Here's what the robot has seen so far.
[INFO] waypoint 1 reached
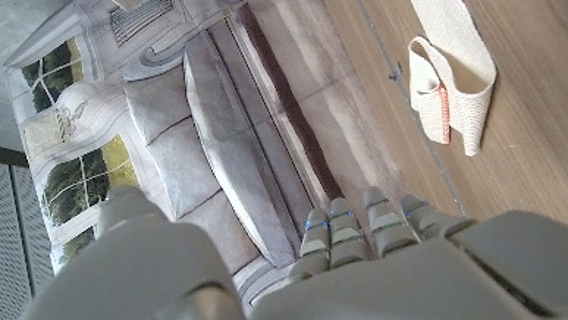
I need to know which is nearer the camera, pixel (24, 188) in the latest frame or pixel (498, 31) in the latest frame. pixel (498, 31) in the latest frame
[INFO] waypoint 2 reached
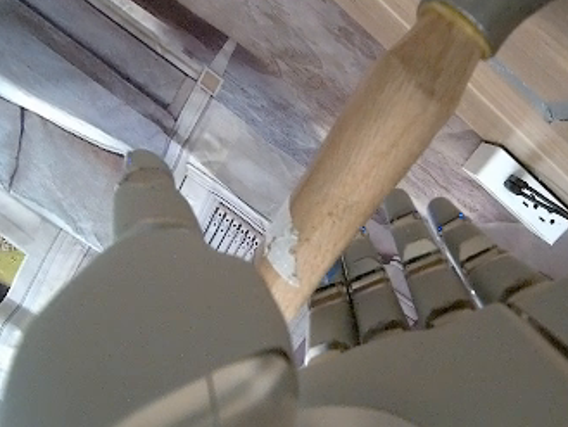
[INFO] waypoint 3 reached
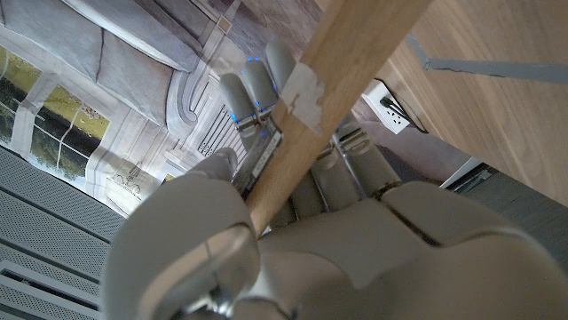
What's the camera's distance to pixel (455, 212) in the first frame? about 16.9 inches
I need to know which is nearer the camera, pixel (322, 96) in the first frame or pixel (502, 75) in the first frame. pixel (502, 75) in the first frame
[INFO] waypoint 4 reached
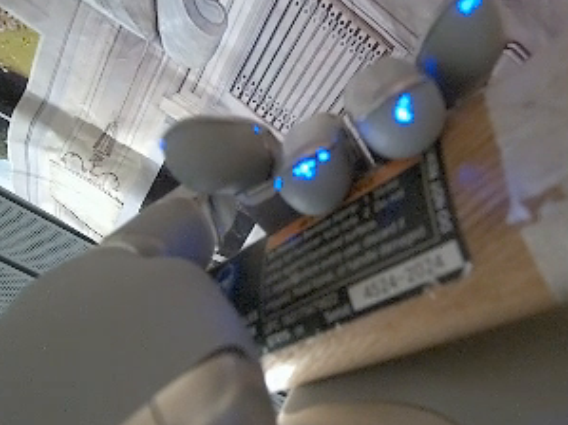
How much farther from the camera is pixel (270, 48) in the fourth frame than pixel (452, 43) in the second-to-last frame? 13.0 inches
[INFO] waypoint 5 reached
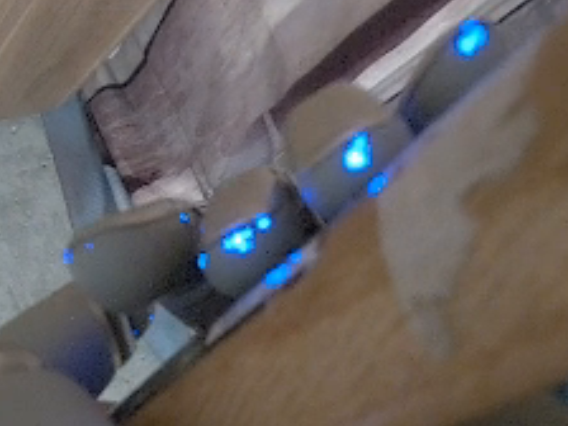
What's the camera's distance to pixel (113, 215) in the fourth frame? about 28.3 inches
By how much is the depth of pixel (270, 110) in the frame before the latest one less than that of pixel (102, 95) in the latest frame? 10.0 inches
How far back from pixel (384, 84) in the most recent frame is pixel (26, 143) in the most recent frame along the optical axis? about 11.5 inches
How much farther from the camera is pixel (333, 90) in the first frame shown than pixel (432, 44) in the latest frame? 9.1 inches
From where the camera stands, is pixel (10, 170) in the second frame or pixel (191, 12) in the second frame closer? pixel (191, 12) in the second frame
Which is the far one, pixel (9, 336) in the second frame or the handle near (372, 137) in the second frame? pixel (9, 336) in the second frame
